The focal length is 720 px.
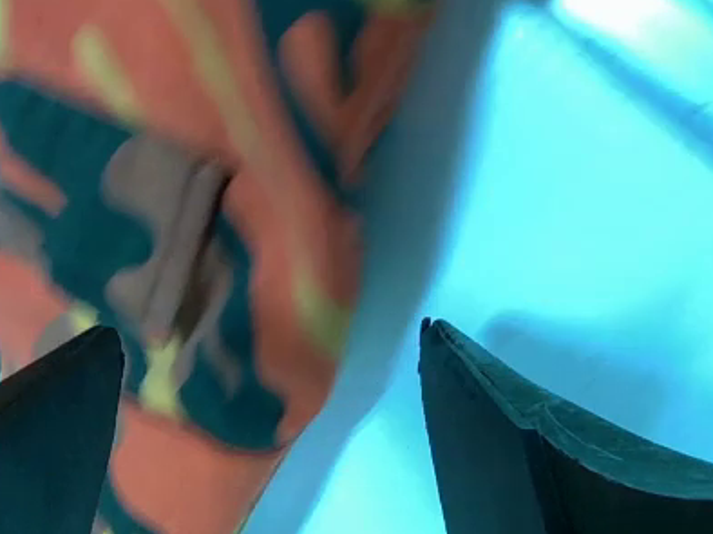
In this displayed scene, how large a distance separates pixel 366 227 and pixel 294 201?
34mm

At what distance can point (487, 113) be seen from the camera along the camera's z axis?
0.155m

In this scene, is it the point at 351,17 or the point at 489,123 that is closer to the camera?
the point at 351,17

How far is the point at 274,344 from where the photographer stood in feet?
0.554

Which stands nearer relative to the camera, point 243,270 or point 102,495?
point 243,270

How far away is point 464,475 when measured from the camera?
114mm

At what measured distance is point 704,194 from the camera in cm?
13.5

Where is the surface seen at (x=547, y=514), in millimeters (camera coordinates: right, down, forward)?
(20, 26, 77)

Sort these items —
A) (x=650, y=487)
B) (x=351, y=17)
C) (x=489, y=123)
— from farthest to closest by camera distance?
(x=489, y=123) > (x=351, y=17) > (x=650, y=487)

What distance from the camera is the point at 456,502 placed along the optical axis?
11.9cm

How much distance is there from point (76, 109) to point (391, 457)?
0.403 feet

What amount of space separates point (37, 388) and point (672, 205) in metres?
0.116

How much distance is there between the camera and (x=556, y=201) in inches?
5.98

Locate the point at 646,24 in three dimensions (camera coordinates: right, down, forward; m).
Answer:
(0.052, -0.044, 0.133)

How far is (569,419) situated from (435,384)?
4.3cm

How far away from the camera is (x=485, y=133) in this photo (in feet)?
0.513

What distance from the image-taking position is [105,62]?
0.157 meters

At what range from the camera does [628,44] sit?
135 millimetres

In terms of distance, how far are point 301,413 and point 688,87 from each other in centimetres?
11.1

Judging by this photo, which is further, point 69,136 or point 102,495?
point 102,495

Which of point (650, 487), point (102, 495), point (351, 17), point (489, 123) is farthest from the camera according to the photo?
point (102, 495)

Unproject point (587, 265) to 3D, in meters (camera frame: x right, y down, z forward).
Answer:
(0.047, 0.000, 0.152)

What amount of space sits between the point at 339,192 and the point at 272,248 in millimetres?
23
